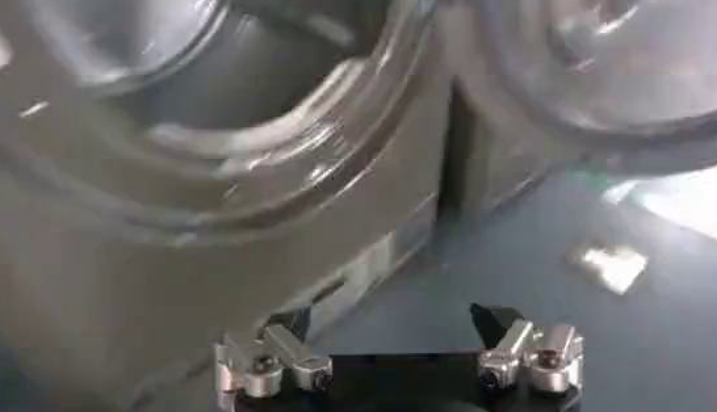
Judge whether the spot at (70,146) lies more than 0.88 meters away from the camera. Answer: nope
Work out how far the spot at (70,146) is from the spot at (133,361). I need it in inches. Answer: 10.5 inches
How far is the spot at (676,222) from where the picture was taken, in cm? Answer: 93.6 centimeters
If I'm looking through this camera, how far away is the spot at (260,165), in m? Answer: 0.515 meters
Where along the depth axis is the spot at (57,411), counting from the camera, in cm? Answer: 63.6 centimeters
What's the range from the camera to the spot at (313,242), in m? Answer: 0.627 meters
